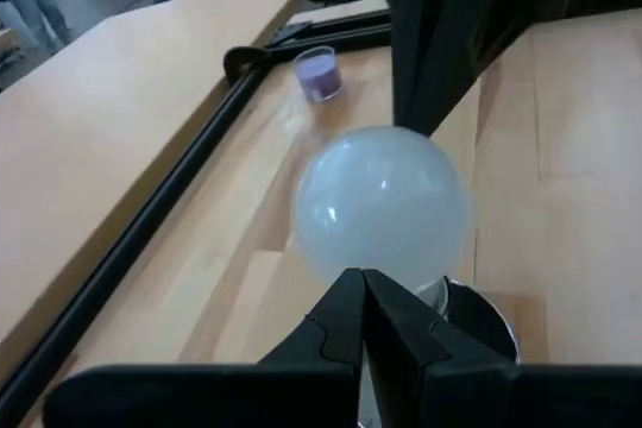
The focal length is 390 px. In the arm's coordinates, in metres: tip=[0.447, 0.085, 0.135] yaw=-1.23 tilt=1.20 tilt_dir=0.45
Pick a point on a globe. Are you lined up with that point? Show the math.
Globe: pixel (383, 202)
Spot straight below the gripper: below the image
Gap right in the image ≈ 0.010 m
Gap up in the image ≈ 0.024 m
Image right, in the arm's axes = (cos(yaw), sin(yaw)) = (cos(-1.23), sin(-1.23)) = (0.334, -0.942)
Image up, in the arm's axes = (-sin(yaw), cos(yaw)) = (0.942, 0.334)
Move = gap right * image right + gap up * image up = 0.010 * (0.334, -0.942) + 0.024 * (0.942, 0.334) = (0.026, -0.001) m
New position = tip + move = (0.447, 0.085) + (0.026, -0.001) = (0.473, 0.084) m
Length of the move = sqrt(0.026^2 + (-0.001)^2) = 0.026 m
Lined up (within 0.02 m)? 0.026 >= 0.02, so no
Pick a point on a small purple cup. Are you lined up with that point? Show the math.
Small purple cup: pixel (315, 74)
Spot straight below the gripper: below the image
Gap right in the image ≈ -0.045 m
Gap up in the image ≈ 0.360 m
Image right, in the arm's axes = (cos(yaw), sin(yaw)) = (cos(-1.23), sin(-1.23)) = (0.334, -0.942)
Image up, in the arm's axes = (-sin(yaw), cos(yaw)) = (0.942, 0.334)
Move = gap right * image right + gap up * image up = -0.045 * (0.334, -0.942) + 0.360 * (0.942, 0.334) = (0.324, 0.163) m
New position = tip + move = (0.447, 0.085) + (0.324, 0.163) = (0.771, 0.248) m
Length of the move = sqrt(0.324^2 + 0.163^2) = 0.363 m
Lined up (within 0.02 m)? 0.363 >= 0.02, so no
